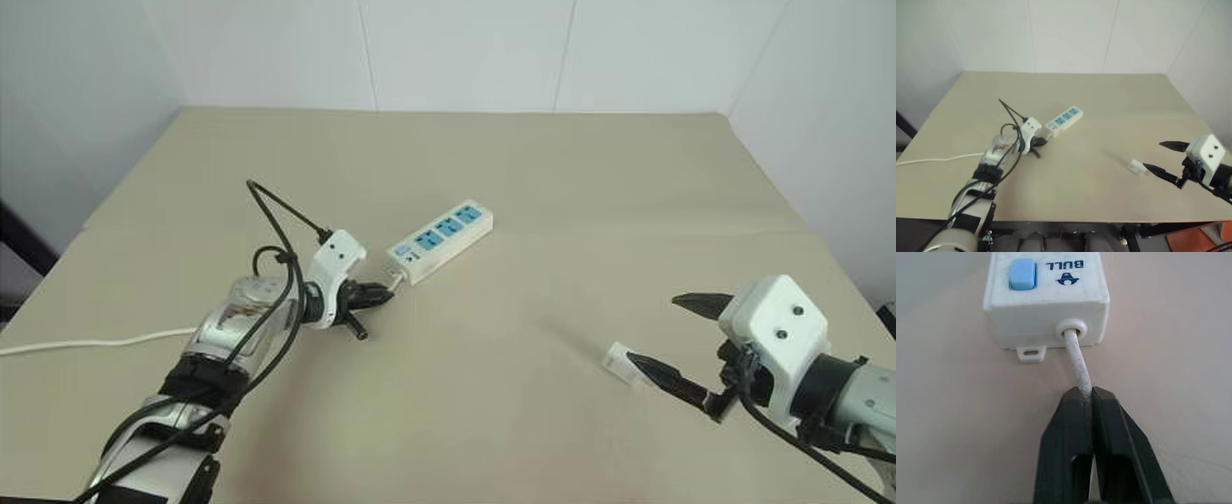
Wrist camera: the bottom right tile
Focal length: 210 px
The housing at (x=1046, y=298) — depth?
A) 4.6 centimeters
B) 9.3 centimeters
B) 9.3 centimeters

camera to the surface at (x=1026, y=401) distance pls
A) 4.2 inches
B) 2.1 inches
A) 4.2 inches

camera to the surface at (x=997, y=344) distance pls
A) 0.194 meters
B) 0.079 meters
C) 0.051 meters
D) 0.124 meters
D) 0.124 meters

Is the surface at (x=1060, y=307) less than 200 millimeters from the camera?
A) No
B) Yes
B) Yes

